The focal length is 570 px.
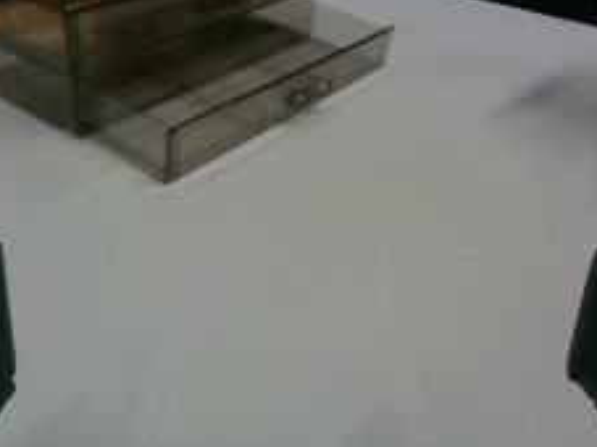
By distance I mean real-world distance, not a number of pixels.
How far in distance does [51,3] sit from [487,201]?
0.243 m

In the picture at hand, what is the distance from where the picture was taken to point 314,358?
0.680 ft

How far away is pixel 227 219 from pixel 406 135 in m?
0.145

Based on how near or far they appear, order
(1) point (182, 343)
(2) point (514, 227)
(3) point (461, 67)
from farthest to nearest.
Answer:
(3) point (461, 67) > (2) point (514, 227) > (1) point (182, 343)

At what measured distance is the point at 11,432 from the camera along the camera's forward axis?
16.4 cm

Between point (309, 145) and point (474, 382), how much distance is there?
0.170 metres

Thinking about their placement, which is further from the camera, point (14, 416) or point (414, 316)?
point (414, 316)

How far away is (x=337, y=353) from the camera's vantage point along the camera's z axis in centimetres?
21.1

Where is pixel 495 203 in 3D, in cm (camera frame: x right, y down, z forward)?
(10.1, -1.0, 30.9)

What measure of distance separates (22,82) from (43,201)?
9.8cm

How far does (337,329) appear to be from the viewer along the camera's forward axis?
22.1 cm

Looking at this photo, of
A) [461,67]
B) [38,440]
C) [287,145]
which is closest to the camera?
[38,440]

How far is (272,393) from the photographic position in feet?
0.631

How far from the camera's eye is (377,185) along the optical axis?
30.9 cm

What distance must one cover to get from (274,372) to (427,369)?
56 millimetres

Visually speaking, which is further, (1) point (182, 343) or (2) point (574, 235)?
(2) point (574, 235)

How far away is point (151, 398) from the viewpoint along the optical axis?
182mm

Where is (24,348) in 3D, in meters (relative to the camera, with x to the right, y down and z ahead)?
(-0.097, 0.044, 0.190)

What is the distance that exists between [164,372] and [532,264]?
0.175 meters

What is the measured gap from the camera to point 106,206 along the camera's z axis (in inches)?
10.32

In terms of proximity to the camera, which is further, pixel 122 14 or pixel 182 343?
pixel 122 14

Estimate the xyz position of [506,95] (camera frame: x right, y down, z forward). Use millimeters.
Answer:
(145, -90, 424)

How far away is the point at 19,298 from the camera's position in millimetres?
208
